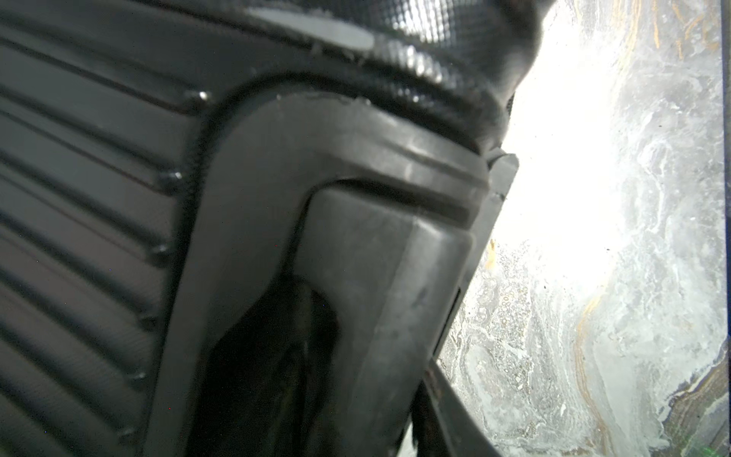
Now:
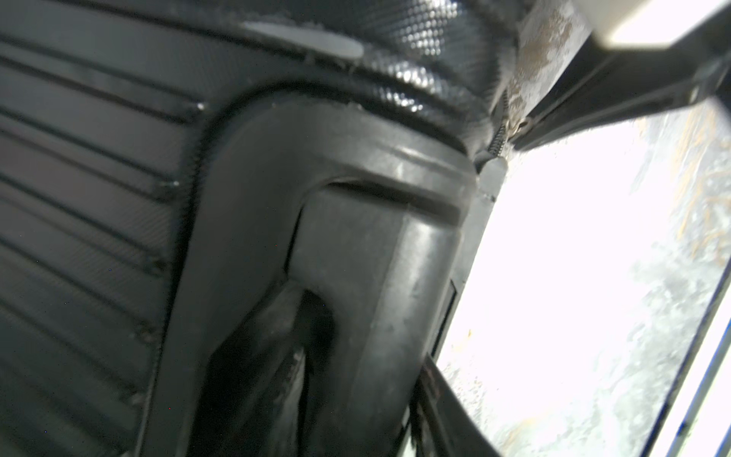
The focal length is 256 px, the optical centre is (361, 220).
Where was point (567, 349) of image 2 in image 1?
[601, 209]
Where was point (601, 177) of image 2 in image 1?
[556, 25]
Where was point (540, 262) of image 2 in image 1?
[533, 137]
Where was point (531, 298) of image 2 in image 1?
[540, 176]
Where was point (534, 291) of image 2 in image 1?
[540, 167]
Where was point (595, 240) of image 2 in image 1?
[579, 87]
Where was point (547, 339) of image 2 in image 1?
[576, 209]
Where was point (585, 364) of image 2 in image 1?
[627, 214]
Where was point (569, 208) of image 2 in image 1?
[539, 70]
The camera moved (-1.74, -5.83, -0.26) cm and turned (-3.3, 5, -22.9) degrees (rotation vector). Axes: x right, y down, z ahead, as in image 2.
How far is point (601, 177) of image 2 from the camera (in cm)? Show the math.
Same point in image 1: (556, 25)
Lens distortion: small, but non-square pixels can throw off triangulation
Estimated depth: about 22.6 cm
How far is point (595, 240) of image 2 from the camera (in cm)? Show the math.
Same point in image 1: (579, 87)
Lens distortion: small, but non-square pixels can throw off triangulation
Estimated depth: about 22.9 cm
